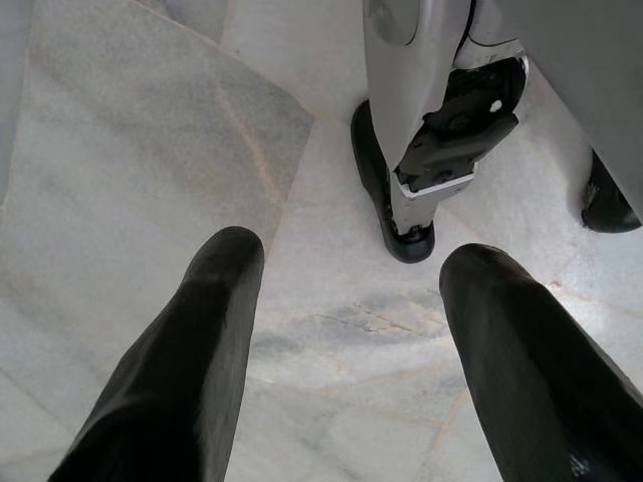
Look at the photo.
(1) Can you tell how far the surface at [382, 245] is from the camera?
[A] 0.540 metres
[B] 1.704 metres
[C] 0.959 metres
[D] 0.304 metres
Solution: A
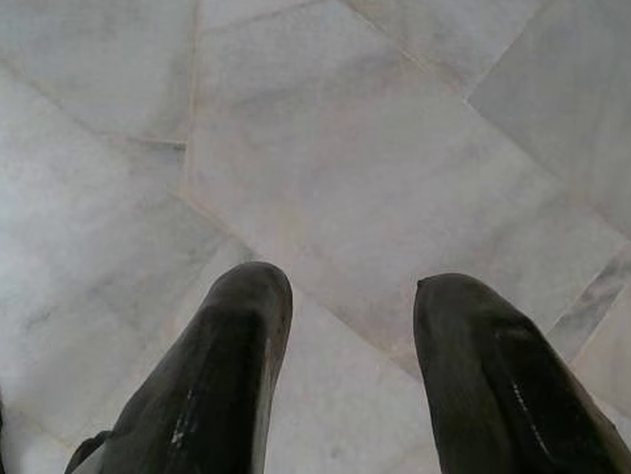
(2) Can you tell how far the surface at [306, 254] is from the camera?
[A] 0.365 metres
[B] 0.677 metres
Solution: B
